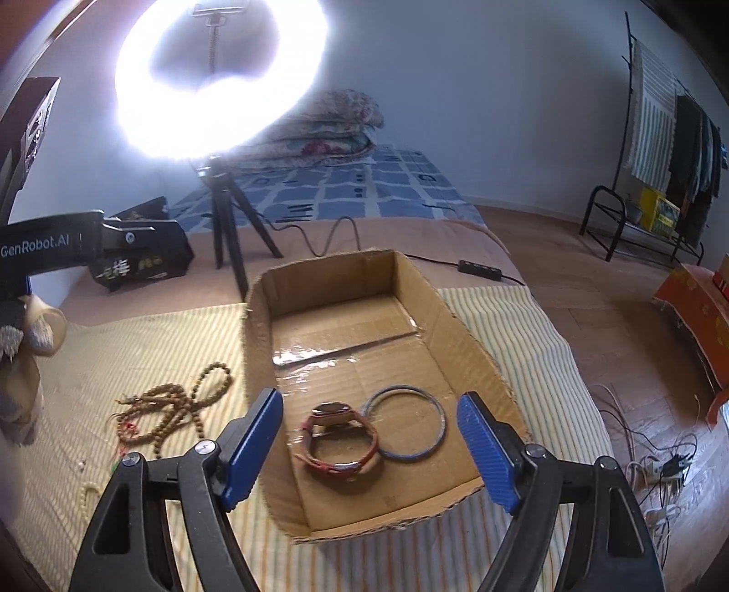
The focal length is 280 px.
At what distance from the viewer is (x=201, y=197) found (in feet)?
2.707

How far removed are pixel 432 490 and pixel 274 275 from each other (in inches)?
10.25

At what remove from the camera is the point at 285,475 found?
0.174 m

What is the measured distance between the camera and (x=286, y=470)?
0.594 feet

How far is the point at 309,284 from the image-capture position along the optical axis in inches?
12.48

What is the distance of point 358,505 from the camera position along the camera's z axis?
0.174 metres

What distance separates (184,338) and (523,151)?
1874 mm

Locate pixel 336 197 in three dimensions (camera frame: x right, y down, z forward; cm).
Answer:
(-8.2, -31.8, 70.0)

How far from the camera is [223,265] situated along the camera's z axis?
1.435 ft

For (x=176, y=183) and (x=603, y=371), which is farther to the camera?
(x=176, y=183)

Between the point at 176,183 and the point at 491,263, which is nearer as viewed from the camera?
the point at 491,263

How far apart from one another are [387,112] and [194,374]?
1.554 meters

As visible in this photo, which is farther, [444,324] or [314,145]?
[314,145]

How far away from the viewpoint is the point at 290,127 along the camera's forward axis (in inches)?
34.61

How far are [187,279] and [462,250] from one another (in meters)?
0.481

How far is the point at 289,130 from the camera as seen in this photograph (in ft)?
2.910

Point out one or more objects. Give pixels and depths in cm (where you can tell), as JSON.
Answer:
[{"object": "red-strapped watch", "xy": [339, 437], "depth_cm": 21.5}, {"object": "striped cloth", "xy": [136, 345], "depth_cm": 29.1}, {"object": "cardboard box", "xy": [460, 337], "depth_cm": 23.4}, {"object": "thin bangle", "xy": [405, 423]}]

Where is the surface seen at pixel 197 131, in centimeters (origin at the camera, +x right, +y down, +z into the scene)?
(-20.5, -22.5, 24.0)
